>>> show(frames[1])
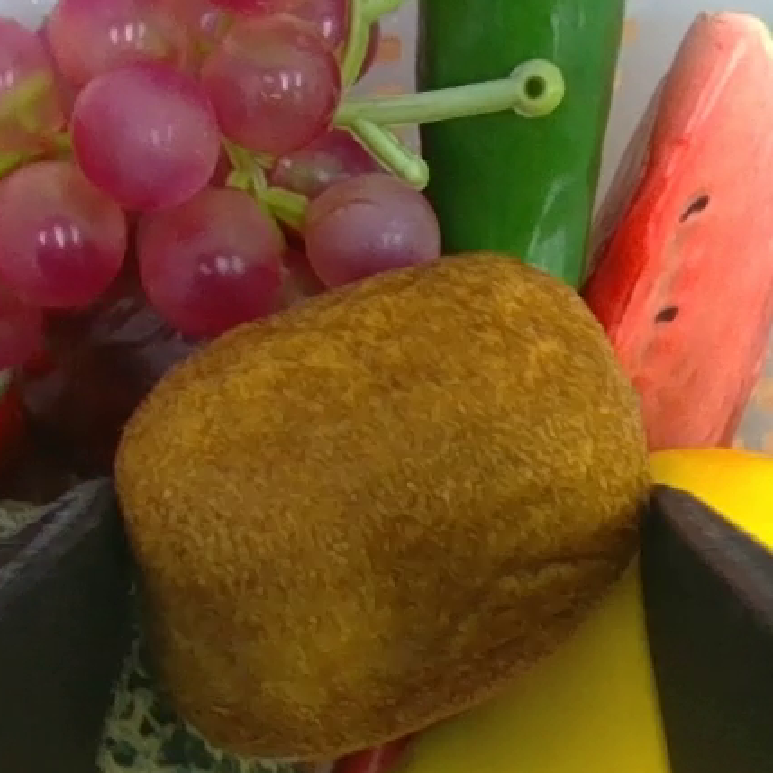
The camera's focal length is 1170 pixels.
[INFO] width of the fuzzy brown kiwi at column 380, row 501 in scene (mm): 57
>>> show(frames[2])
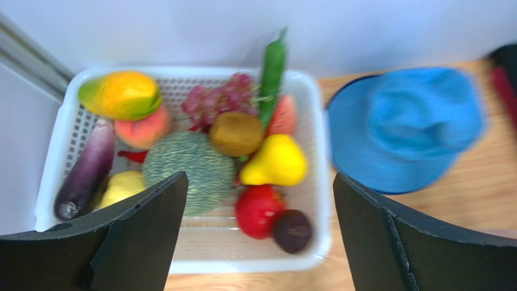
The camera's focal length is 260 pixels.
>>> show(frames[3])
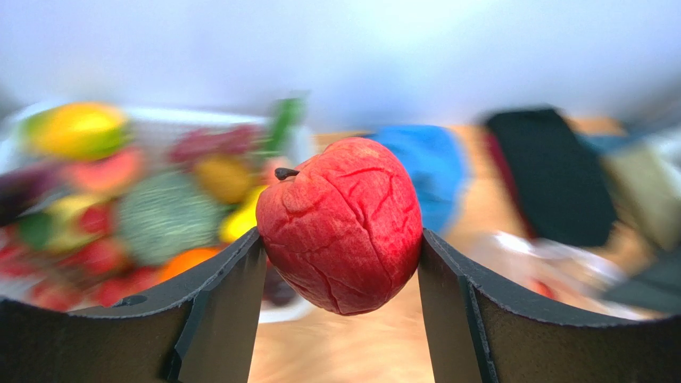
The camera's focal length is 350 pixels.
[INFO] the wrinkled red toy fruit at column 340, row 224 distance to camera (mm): 112
